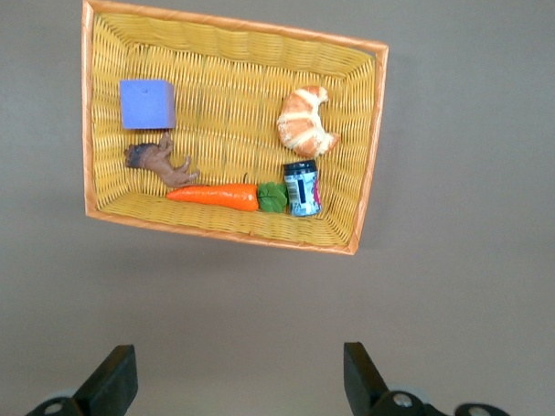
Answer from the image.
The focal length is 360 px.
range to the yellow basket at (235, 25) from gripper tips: 41.3 centimetres.
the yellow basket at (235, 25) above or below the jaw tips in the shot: Above.
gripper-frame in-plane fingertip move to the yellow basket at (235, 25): Left 2.3 centimetres, up 27.0 centimetres.
